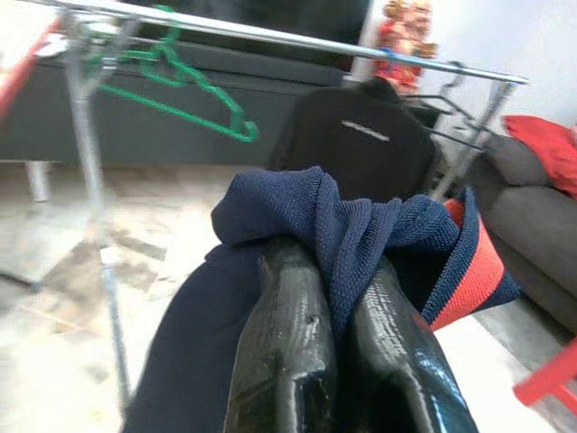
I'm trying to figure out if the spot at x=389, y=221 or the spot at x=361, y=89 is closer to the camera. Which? spot at x=389, y=221
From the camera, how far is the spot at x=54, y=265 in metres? 1.138
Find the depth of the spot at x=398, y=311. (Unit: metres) 0.063
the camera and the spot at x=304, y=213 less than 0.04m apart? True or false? false
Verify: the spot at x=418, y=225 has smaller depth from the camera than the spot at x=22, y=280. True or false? true
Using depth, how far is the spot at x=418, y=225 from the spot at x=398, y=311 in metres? 0.030
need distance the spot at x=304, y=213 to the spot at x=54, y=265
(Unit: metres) 1.292
